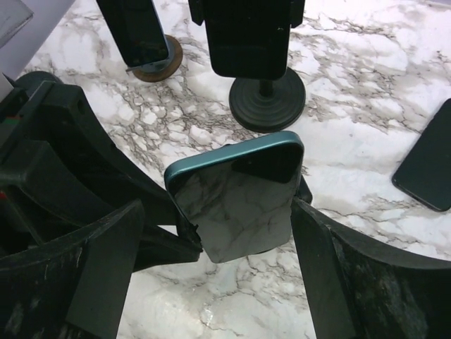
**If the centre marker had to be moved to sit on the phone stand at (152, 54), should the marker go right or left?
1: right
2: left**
2

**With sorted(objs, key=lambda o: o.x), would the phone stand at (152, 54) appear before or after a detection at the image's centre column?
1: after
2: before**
2

